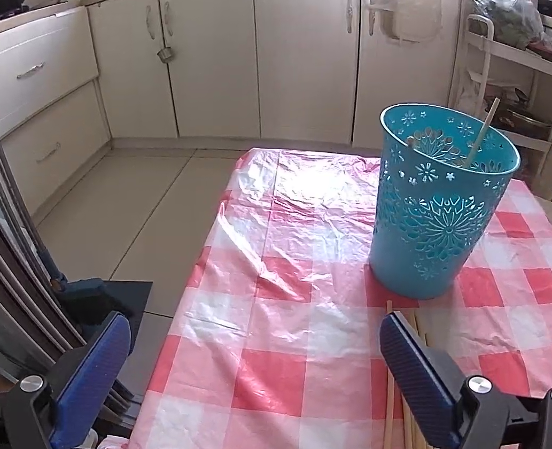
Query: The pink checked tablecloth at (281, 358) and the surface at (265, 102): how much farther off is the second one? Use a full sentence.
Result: Behind the pink checked tablecloth at (281, 358), at a greater camera distance, sits the surface at (265, 102), by 96cm.
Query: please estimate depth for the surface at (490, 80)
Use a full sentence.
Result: From the viewpoint of this photo, the surface at (490, 80) is 93cm away.
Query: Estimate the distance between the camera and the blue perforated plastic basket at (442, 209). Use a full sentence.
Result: The distance from the camera to the blue perforated plastic basket at (442, 209) is 23cm.
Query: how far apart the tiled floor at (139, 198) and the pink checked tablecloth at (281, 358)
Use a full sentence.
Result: distance from the tiled floor at (139, 198) to the pink checked tablecloth at (281, 358) is roughly 106cm
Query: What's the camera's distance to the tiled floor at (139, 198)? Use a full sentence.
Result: The tiled floor at (139, 198) lies at roughly 116cm from the camera.
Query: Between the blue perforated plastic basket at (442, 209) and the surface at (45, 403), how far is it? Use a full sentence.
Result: Measured in 3D, the distance from the surface at (45, 403) to the blue perforated plastic basket at (442, 209) is 26cm.
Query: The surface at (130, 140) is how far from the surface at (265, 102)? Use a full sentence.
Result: The distance of the surface at (265, 102) from the surface at (130, 140) is about 68cm.
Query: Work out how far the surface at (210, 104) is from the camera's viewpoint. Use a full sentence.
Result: From where the picture was taken, the surface at (210, 104) is about 126cm away.
